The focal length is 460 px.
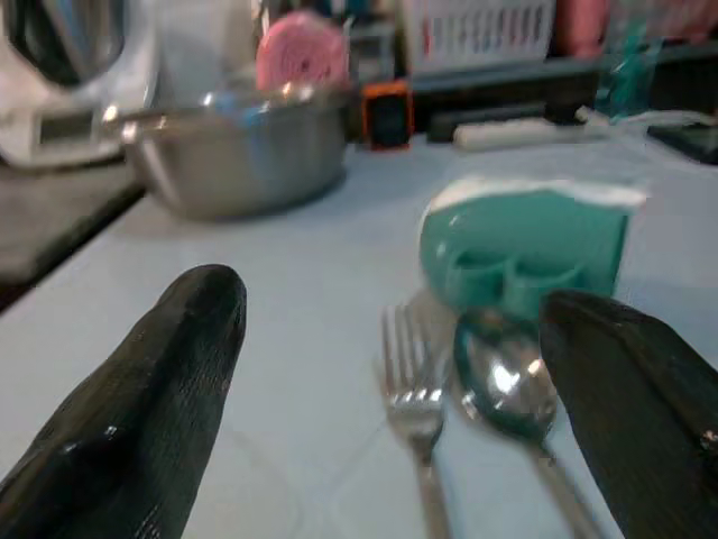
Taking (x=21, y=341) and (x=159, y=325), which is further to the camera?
(x=21, y=341)

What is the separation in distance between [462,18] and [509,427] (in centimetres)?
62.7

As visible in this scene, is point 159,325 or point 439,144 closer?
point 159,325

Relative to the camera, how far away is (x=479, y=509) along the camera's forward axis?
0.17 metres

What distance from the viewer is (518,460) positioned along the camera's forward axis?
0.600ft

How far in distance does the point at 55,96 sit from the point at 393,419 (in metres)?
0.86

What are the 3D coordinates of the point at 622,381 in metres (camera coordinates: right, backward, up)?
(0.041, -0.071, -0.017)

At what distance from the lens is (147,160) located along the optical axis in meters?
0.43

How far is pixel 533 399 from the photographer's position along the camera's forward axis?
186 millimetres

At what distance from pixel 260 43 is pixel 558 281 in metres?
0.59

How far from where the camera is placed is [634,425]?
68 millimetres

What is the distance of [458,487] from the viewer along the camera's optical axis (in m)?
0.17

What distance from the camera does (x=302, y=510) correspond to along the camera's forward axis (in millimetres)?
173

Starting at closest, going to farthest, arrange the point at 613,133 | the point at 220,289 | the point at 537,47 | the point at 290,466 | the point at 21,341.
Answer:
the point at 220,289
the point at 290,466
the point at 21,341
the point at 613,133
the point at 537,47

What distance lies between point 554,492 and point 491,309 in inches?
2.89

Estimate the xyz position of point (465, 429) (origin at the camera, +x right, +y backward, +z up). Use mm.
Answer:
(46, -198, -70)

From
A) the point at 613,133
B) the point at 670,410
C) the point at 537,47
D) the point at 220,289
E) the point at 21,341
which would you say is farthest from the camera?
the point at 537,47

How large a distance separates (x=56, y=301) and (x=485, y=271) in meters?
0.33

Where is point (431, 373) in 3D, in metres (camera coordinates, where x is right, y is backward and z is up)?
(0.036, -0.230, -0.052)

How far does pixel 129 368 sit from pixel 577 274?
17.4 centimetres

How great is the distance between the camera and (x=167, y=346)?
68 mm

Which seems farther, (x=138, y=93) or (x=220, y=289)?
(x=138, y=93)

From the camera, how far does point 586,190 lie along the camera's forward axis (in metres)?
0.21
